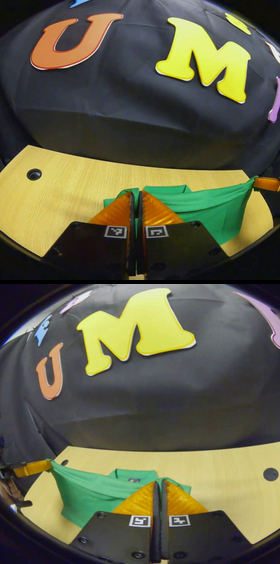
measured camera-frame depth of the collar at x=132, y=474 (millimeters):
371
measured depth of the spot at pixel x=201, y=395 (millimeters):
271
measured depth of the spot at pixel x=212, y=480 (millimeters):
257
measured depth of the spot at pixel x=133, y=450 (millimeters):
496
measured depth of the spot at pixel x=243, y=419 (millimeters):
257
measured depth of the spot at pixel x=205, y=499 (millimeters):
212
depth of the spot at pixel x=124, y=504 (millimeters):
86
